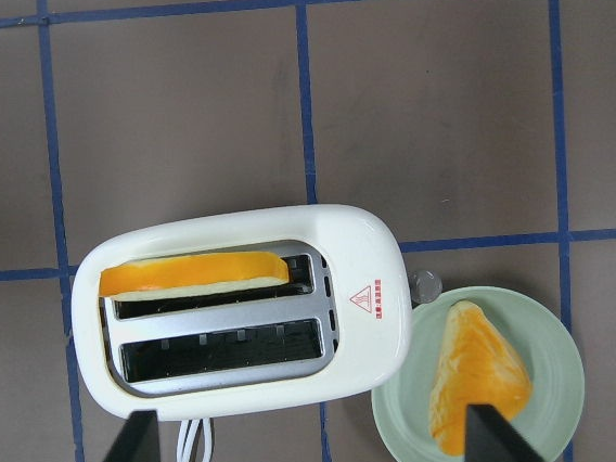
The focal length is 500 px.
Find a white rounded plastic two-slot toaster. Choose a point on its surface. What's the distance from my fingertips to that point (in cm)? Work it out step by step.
Where the fingertips would meet: pixel (308, 417), depth ~ 16.0 cm
White rounded plastic two-slot toaster: pixel (320, 337), depth ~ 32.8 cm
Ahead = object depth - fingertip depth = 32.8 - 16.0 = 16.8 cm
Right of the fingertips ~ 2.0 cm
Down from the fingertips ~ 0.9 cm
Distance = sqrt(ahead**2 + right**2 + down**2) = sqrt(16.8**2 + 2.0**2 + 0.9**2) = 16.9 cm
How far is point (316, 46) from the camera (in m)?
0.474
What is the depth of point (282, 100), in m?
0.477
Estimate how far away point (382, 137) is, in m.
0.479
